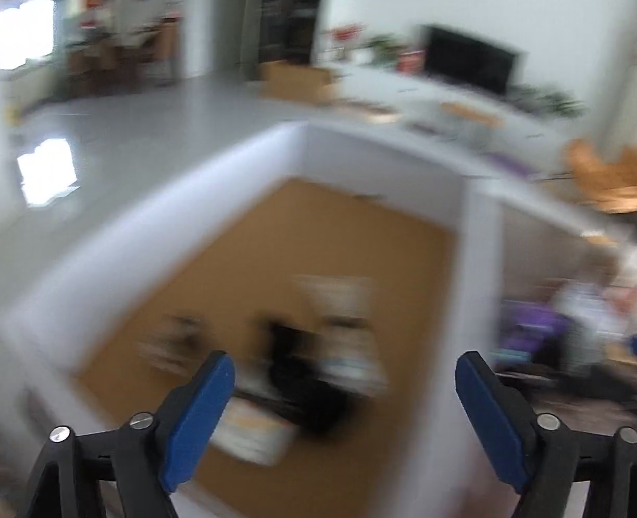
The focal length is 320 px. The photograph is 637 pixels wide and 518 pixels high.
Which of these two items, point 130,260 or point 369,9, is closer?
point 130,260

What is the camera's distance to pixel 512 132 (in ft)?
7.24

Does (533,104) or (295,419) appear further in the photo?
(533,104)

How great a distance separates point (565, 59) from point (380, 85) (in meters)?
1.75

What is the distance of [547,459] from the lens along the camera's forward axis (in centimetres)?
4.9

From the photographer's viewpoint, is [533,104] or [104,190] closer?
[104,190]

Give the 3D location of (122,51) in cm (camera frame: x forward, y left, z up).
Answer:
(280.4, 246.4, 254.5)

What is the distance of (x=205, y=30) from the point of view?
3.02 meters

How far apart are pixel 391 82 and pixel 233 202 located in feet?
8.63

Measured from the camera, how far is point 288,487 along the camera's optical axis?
0.20 m

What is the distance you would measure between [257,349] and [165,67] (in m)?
4.08

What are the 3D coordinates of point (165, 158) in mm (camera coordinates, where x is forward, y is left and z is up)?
(1905, 1025, 668)

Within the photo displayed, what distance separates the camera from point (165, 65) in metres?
3.05

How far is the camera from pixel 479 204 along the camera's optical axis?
0.34 m

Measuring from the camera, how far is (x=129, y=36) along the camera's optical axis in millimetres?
2696

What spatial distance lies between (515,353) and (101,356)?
42.8cm

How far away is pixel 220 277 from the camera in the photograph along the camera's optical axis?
351 millimetres

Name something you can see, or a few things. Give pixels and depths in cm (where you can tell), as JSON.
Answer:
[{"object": "white-and-orange carton", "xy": [251, 429], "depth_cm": 22.5}, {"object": "cardboard carton", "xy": [298, 82], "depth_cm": 251.7}, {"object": "white-walled box", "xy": [477, 240], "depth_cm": 28.3}, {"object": "wooden chair", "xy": [615, 172]}, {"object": "black screen", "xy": [470, 55], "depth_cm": 217.5}]
